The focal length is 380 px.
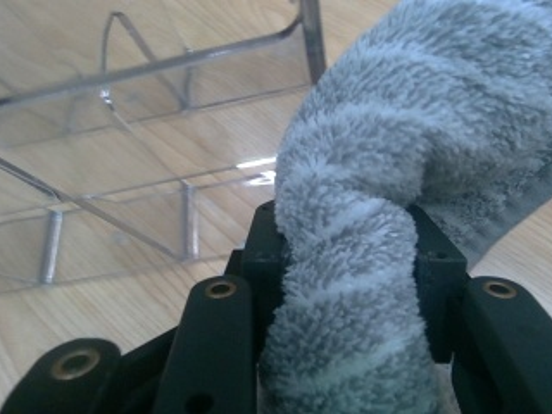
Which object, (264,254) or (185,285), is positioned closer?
(264,254)

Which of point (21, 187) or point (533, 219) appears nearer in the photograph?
point (533, 219)

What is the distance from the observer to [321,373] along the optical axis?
0.229 feet

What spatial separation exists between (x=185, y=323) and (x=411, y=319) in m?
0.042

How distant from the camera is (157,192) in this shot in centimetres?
21.3

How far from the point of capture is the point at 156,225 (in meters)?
0.205

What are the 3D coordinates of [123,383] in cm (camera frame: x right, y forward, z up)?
(-2.3, 5.9, -2.7)

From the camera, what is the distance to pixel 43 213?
0.225m

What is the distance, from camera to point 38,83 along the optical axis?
0.895 ft

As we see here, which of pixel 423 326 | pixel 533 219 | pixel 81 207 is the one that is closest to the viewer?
pixel 423 326

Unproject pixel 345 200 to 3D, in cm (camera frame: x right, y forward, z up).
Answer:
(1.5, 8.1, 0.1)

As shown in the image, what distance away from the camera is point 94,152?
0.773 ft

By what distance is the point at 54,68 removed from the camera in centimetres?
27.6

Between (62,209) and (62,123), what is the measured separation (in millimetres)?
64

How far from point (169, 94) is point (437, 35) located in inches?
7.56

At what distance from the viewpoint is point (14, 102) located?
27.0cm

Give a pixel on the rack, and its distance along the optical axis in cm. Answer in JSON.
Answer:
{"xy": [112, 156], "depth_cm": 23.1}

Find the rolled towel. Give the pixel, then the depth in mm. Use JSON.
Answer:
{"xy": [352, 285], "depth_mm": 73}

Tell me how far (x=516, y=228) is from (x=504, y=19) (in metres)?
0.115
